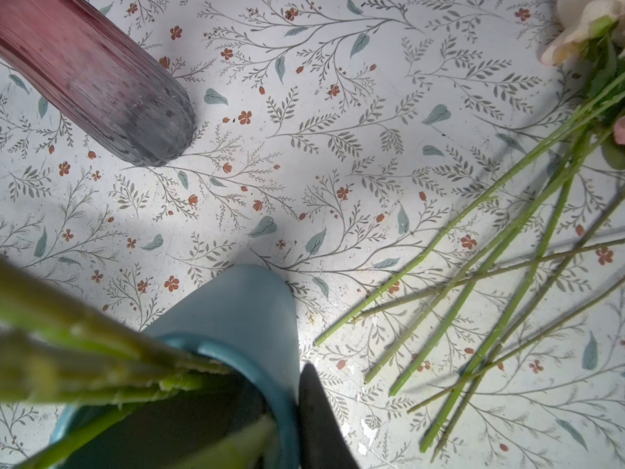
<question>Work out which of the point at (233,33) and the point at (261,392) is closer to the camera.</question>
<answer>the point at (261,392)</answer>
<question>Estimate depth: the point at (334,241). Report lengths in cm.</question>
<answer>29.1 cm</answer>
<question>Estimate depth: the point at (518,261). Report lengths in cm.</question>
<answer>29.3 cm</answer>
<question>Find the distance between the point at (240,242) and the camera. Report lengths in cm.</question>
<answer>28.9 cm</answer>
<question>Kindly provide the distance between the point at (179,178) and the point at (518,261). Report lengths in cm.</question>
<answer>37.6 cm</answer>
